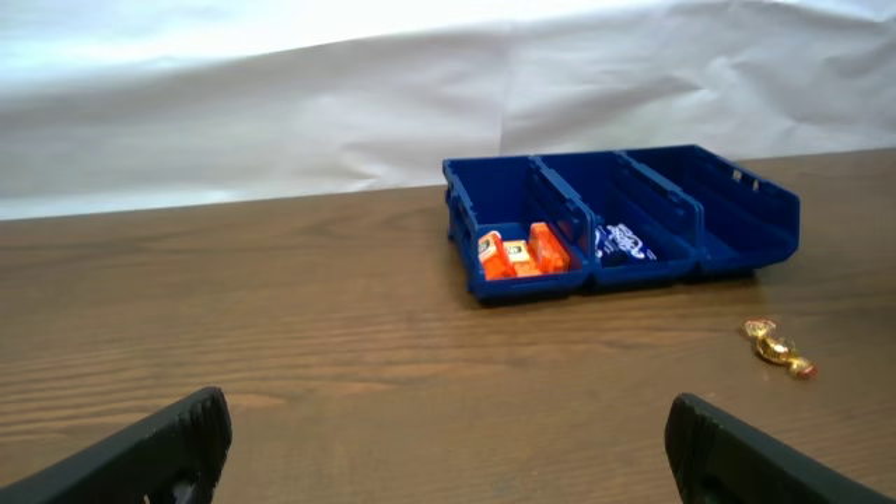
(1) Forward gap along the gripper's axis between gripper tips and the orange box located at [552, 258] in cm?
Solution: 29.6
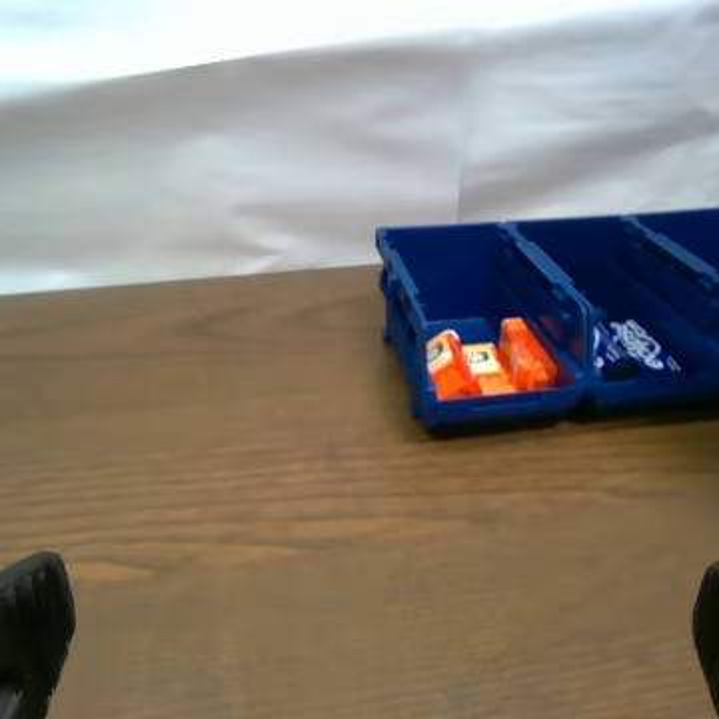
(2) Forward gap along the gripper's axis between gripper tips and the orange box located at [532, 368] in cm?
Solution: 29.6
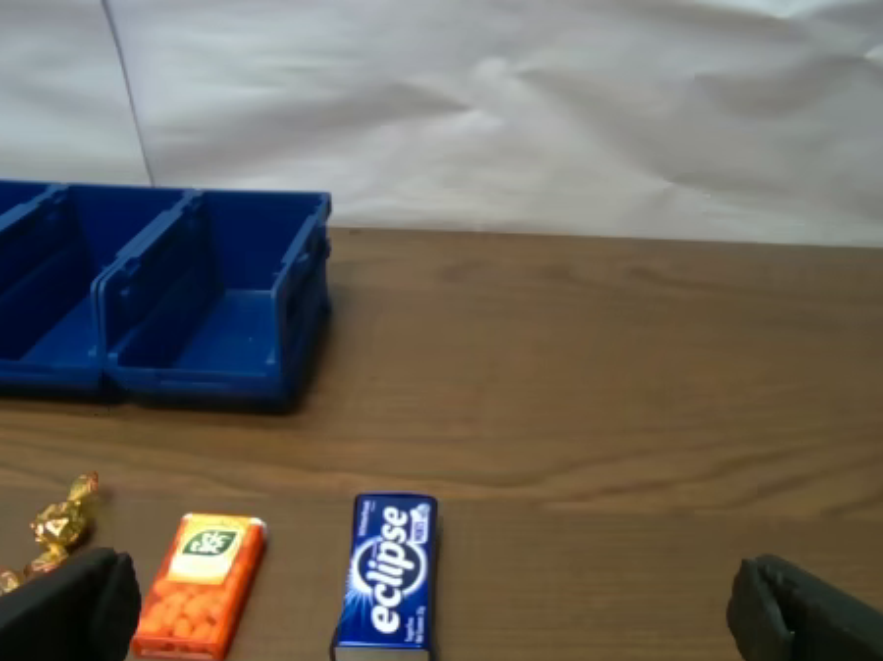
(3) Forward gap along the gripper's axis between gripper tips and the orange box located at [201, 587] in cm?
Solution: 11.3
